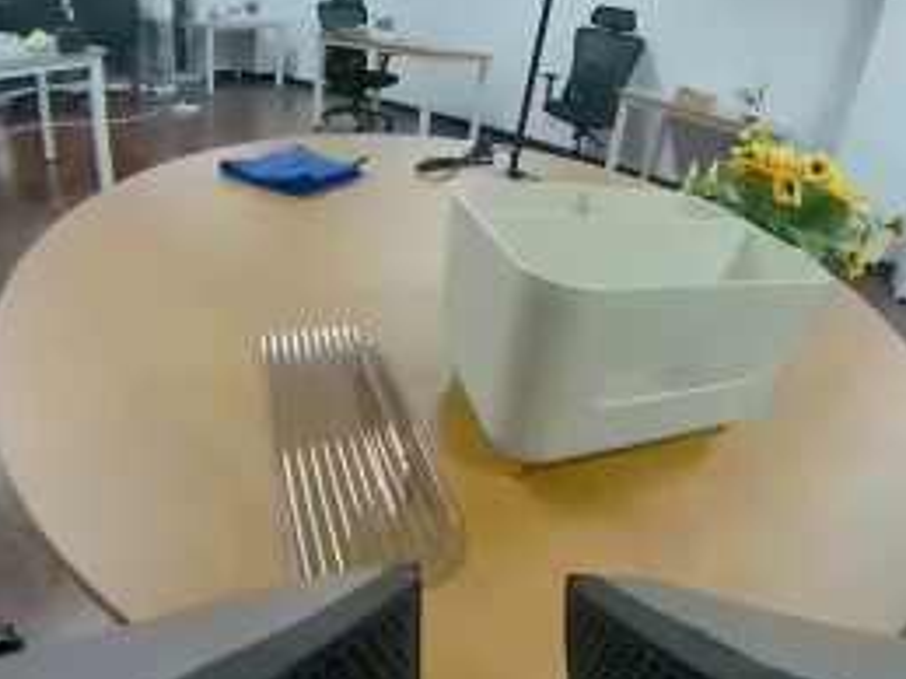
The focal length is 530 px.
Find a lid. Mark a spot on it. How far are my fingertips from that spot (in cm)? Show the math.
Where the fingertips would meet: at (533, 542), depth ~ 11.0 cm
Lid: at (348, 449), depth ~ 27.9 cm
Ahead = object depth - fingertip depth = 27.9 - 11.0 = 16.9 cm
Right of the fingertips ~ -9.0 cm
Down from the fingertips ~ 2.9 cm
Distance = sqrt(ahead**2 + right**2 + down**2) = sqrt(16.9**2 + (-9.0)**2 + 2.9**2) = 19.4 cm
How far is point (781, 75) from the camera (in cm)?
308.7
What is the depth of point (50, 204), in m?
2.08
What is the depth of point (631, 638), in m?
0.08
